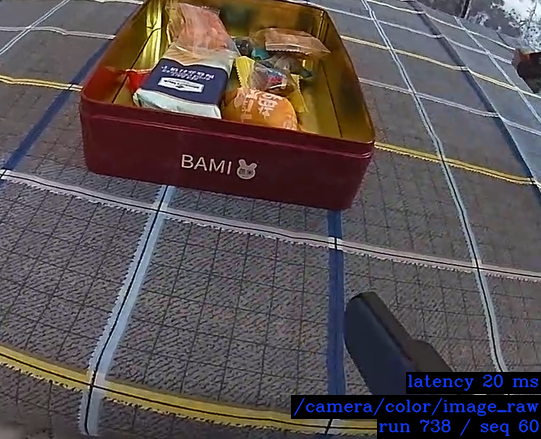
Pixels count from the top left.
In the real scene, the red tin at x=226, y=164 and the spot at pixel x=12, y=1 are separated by 43.9 centimetres, point to point.
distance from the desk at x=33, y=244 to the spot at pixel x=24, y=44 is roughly 26.5 centimetres
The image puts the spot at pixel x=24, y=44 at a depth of 34.0 centimetres.
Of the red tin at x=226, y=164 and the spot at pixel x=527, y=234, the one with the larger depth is the spot at pixel x=527, y=234.
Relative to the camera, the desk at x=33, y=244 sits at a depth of 19.7 centimetres.
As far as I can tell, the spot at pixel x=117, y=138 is 22.4 centimetres from the camera.
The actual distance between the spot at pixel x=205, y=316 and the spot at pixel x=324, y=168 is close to 10.7 centimetres.
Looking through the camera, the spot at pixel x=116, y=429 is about 16.1 centimetres away.
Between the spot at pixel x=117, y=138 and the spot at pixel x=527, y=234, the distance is 30.9 centimetres.
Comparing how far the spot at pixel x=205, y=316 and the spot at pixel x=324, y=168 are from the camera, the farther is the spot at pixel x=324, y=168.
